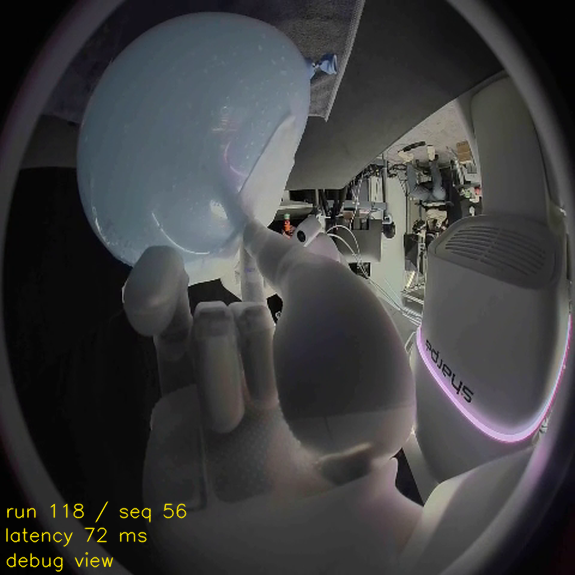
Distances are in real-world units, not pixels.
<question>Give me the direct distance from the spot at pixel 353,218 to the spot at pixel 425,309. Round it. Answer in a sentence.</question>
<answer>distance from the spot at pixel 353,218 to the spot at pixel 425,309 is roughly 1.3 m</answer>
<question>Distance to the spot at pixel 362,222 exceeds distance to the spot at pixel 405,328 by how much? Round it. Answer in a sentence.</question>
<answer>The front-to-back separation from the spot at pixel 405,328 back to the spot at pixel 362,222 is 0.9 m.</answer>
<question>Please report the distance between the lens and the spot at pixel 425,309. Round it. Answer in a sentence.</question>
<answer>The spot at pixel 425,309 has a depth from the camera of 0.2 m.</answer>
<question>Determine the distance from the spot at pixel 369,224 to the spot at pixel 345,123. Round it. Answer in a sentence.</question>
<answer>Measured point to point, the spot at pixel 369,224 and the spot at pixel 345,123 are 1.3 m apart.</answer>
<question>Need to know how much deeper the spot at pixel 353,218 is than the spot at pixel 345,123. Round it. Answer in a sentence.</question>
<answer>Compared with the spot at pixel 345,123, the spot at pixel 353,218 is farther from the lens by 1.1 m.</answer>
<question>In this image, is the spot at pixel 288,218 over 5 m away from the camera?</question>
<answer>no</answer>
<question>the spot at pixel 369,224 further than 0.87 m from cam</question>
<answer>yes</answer>
